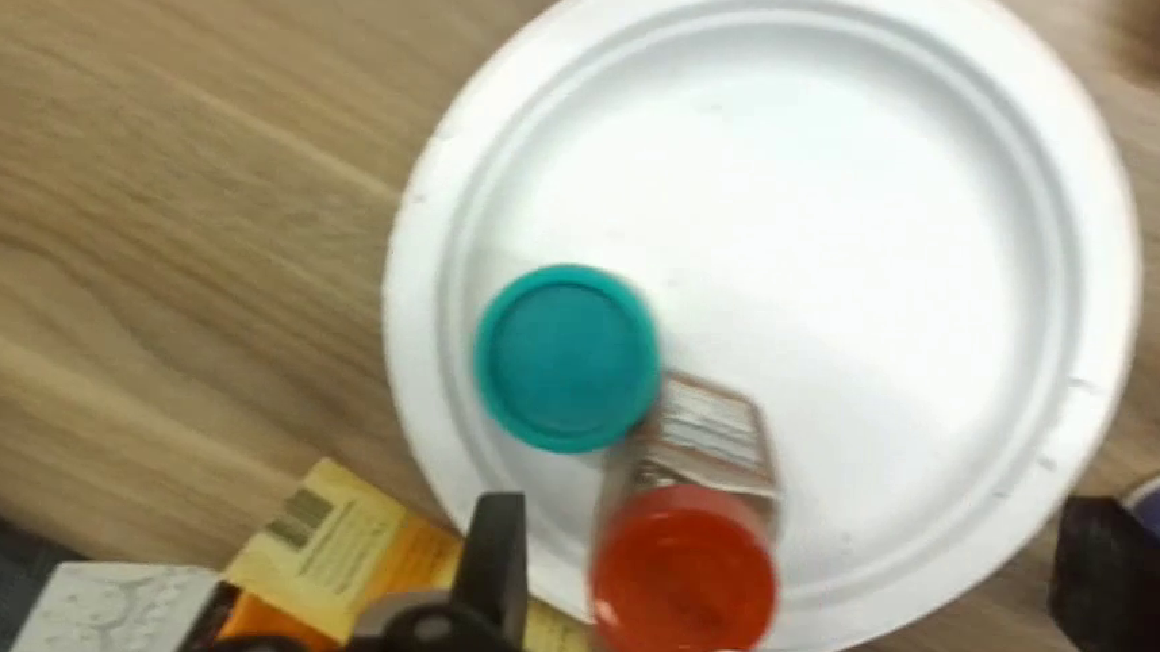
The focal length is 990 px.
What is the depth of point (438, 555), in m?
0.326
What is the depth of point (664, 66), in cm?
28.6
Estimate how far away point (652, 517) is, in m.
0.213
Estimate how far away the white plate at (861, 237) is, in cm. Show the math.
Real size ~ 22.0 cm
Edges: (399, 207), (1128, 371)
Size in pixels = sqrt((1128 - 399)**2 + (371 - 207)**2) = 747 px
Depth = focal length * real size / size in pixels = 990 * 22.0 / 747 = 29.2 cm
